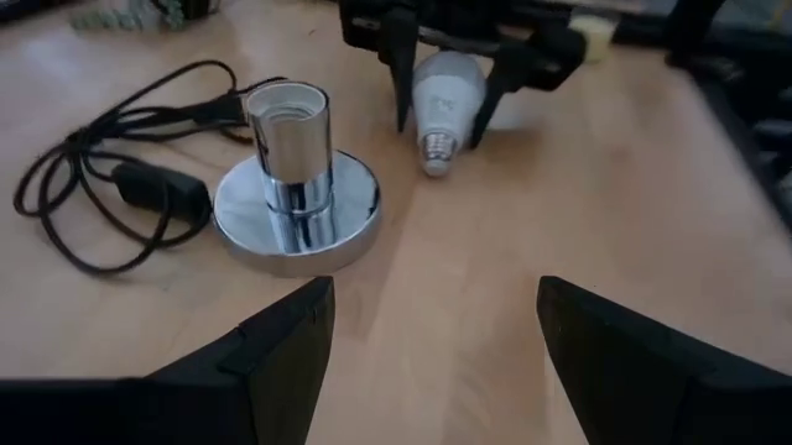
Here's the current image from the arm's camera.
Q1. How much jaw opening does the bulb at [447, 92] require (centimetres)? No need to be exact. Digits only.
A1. 5

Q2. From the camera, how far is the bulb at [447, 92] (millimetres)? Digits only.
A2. 281

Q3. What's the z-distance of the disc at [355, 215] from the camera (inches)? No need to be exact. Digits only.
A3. 9

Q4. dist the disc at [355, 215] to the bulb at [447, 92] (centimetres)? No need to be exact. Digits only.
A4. 12

